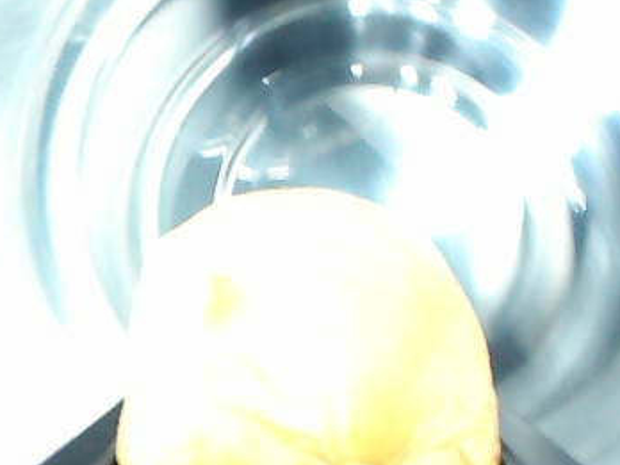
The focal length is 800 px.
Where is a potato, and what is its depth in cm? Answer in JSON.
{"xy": [305, 421], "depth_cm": 8.6}
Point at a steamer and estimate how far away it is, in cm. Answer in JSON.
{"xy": [433, 118], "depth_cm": 34.0}
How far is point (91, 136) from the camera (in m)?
0.278
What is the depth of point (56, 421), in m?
0.366
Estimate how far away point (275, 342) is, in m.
0.091
